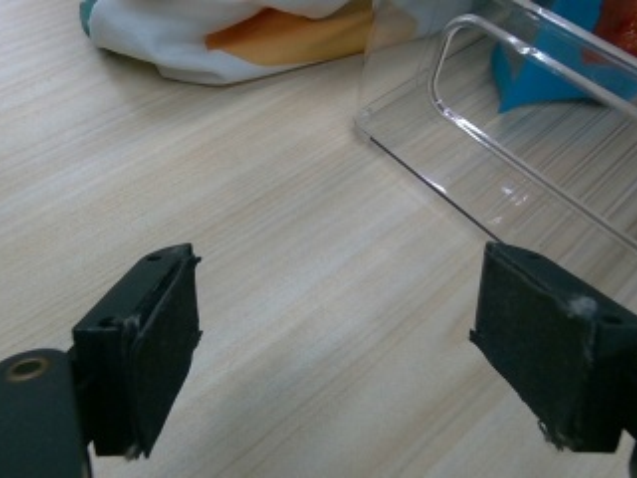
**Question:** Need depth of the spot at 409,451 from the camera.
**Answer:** 12.5 cm.

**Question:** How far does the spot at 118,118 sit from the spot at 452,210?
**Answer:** 14.8 cm.

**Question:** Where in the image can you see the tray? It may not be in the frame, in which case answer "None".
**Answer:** 480,128

